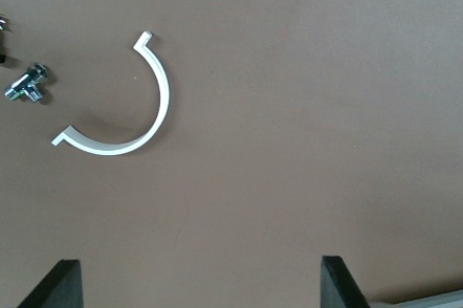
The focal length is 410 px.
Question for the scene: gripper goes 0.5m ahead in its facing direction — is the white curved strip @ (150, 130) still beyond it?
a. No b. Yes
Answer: a
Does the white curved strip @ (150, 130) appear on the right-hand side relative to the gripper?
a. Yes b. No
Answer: b
